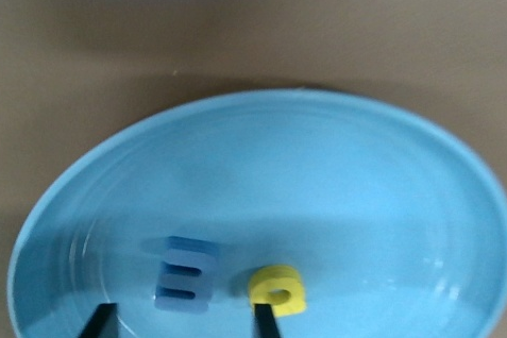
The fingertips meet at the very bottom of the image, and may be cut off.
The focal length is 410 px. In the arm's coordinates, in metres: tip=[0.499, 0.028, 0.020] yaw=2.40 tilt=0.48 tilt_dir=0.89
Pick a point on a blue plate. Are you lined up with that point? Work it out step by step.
Blue plate: at (340, 187)
Spot straight below the gripper: (185, 297)
Error right in the image: about 0.062 m
Error up in the image: about 0.048 m
Image right, in the arm's axes = (cos(yaw), sin(yaw)) = (cos(2.40), sin(2.40)) = (-0.737, 0.675)
Image up, in the arm's axes = (-sin(yaw), cos(yaw)) = (-0.675, -0.737)
Move = error right * image right + error up * image up = 0.062 * (-0.737, 0.675) + 0.048 * (-0.675, -0.737) = (-0.078, 0.006) m
Target = tip + move = (0.499, 0.028) + (-0.078, 0.006) = (0.421, 0.034) m
Length of the move = sqrt((-0.078)^2 + 0.006^2) = 0.078 m
Lined up (within 0.02 m)? 0.078 >= 0.02, so no
